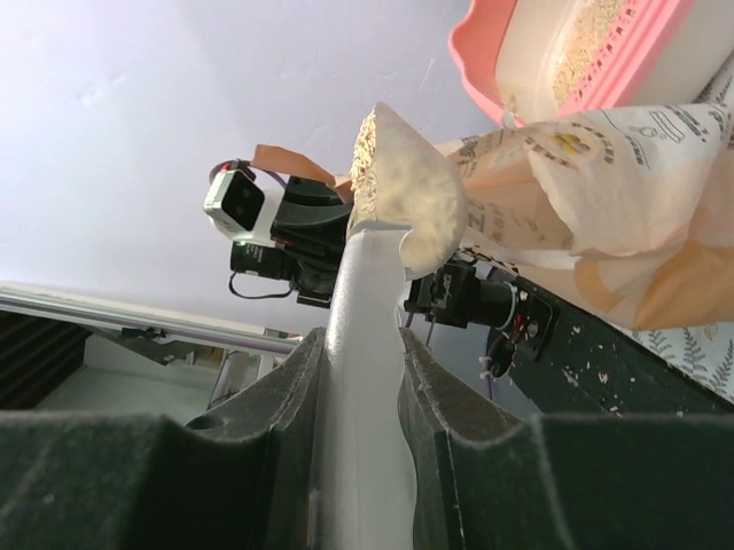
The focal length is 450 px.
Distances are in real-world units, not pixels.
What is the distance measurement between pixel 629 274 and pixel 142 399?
4.001 meters

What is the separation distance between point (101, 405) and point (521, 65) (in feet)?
12.633

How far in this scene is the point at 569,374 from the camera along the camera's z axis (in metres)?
0.464

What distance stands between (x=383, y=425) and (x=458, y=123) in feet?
2.690

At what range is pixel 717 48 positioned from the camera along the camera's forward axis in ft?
1.092

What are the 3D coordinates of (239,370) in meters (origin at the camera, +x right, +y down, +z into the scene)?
(-0.287, 0.203, 1.006)

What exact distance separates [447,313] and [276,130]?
48.6cm

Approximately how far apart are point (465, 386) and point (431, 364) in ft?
0.046

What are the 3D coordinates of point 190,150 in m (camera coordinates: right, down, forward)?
(-0.319, -0.234, 0.811)

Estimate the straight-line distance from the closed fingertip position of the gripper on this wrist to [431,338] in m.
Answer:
0.805

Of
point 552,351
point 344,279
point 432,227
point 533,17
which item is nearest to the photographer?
point 344,279

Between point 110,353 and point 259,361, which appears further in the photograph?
point 110,353

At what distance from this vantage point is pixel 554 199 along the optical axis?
251 mm

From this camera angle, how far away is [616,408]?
393mm

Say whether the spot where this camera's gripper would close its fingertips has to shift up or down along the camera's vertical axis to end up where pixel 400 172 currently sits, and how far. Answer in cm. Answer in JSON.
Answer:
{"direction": "up", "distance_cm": 6.0}

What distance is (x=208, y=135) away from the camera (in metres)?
0.807

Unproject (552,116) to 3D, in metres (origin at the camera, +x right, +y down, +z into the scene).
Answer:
(0.236, -0.209, 0.570)

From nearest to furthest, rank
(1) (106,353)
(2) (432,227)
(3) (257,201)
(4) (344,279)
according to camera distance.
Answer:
(4) (344,279)
(2) (432,227)
(3) (257,201)
(1) (106,353)

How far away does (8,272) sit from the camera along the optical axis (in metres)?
0.840

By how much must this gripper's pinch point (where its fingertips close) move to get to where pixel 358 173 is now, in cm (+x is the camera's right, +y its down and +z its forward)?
(-0.2, -6.1, 2.9)

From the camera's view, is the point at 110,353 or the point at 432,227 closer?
the point at 432,227

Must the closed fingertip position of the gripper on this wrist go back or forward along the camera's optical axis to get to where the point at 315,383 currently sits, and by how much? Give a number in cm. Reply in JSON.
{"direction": "back", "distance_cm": 4.3}

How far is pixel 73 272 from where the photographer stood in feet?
2.792

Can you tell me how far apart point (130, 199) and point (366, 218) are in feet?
2.645

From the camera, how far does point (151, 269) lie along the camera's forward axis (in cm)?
86.5

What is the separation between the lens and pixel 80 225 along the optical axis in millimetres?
829

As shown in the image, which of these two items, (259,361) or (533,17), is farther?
(259,361)
